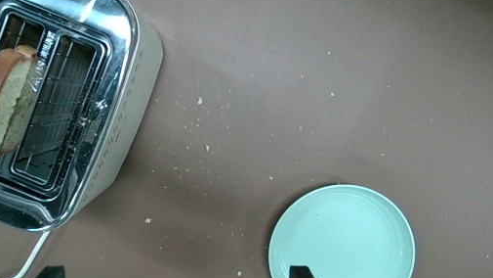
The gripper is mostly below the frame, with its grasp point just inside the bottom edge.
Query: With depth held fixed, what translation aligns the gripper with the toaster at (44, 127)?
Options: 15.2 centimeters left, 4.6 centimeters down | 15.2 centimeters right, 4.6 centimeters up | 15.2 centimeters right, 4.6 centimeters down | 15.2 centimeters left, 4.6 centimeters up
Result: 15.2 centimeters left, 4.6 centimeters up
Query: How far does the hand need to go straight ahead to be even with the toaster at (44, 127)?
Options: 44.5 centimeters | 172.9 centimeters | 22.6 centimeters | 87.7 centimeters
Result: 22.6 centimeters
